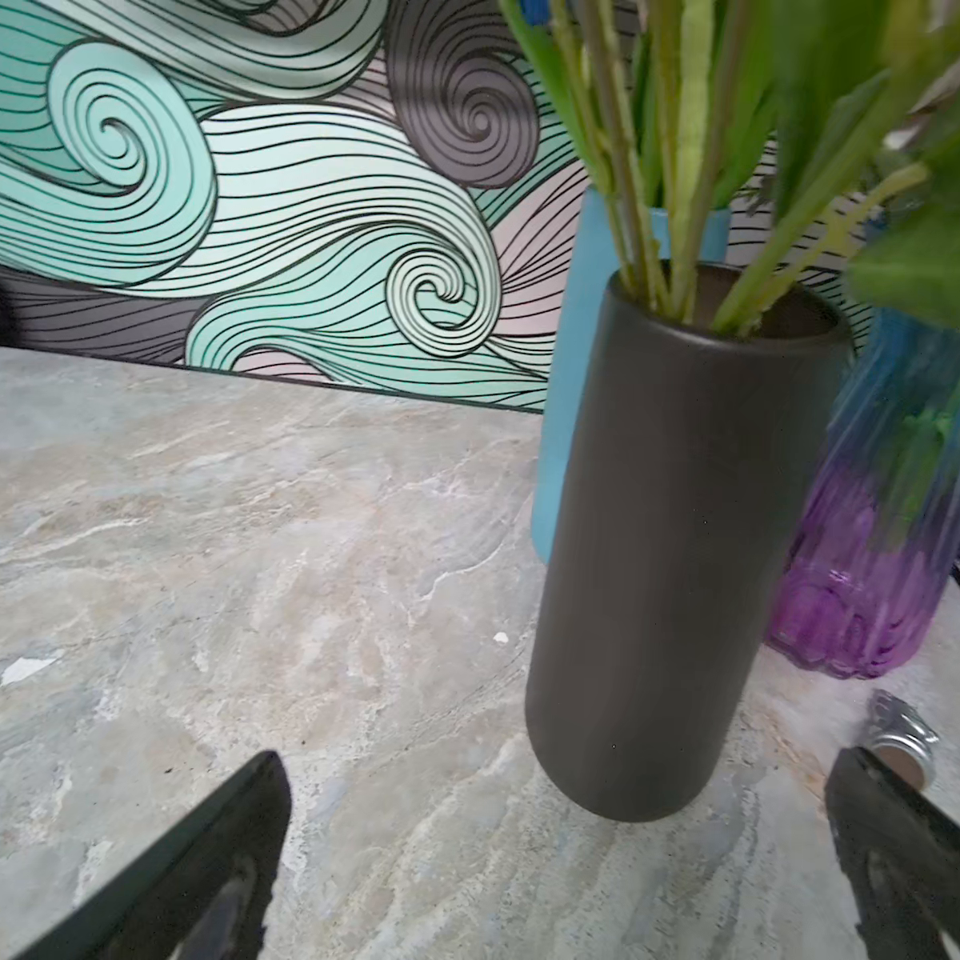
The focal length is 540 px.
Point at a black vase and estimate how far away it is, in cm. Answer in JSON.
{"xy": [702, 425], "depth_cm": 15.1}
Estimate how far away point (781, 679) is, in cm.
32.7
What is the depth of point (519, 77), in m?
0.437
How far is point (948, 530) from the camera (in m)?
0.272
